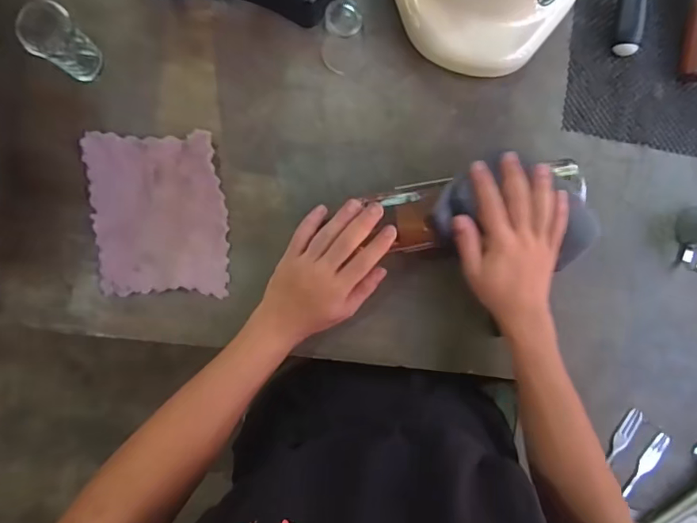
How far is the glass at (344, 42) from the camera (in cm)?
46.8
